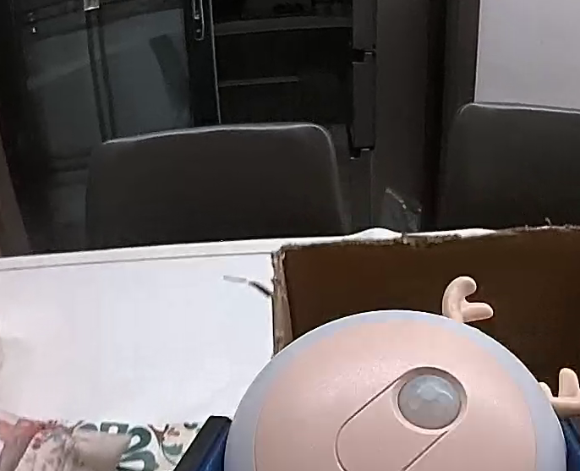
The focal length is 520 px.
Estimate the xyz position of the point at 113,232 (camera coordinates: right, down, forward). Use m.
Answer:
(-0.250, -0.008, 0.707)

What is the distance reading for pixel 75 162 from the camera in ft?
5.29

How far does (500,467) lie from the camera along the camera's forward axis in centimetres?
7.6

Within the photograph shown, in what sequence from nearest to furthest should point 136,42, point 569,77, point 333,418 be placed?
point 333,418
point 569,77
point 136,42

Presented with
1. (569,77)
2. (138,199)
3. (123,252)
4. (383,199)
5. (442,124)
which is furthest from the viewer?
(383,199)

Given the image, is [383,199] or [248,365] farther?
[383,199]

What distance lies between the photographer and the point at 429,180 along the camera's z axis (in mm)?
1672

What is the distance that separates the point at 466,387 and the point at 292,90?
324.5 centimetres

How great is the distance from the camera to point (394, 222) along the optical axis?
1.76 meters

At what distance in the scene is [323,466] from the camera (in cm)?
8.1

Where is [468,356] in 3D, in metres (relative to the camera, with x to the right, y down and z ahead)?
(0.033, 0.023, 0.092)

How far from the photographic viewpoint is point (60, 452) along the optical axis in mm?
300

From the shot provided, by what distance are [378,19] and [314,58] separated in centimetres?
170.3

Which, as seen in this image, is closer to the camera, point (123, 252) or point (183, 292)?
point (183, 292)

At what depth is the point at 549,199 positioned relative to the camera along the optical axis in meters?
0.74

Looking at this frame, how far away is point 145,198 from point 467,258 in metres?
0.51

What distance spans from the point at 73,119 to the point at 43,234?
0.45m

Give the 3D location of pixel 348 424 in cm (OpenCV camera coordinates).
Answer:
(0.9, 3.2, 8.4)

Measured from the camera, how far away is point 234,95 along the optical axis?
323.2cm

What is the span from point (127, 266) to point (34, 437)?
1.070ft

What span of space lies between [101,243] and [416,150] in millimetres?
1174

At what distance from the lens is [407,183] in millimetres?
1694

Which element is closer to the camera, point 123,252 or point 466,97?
point 123,252
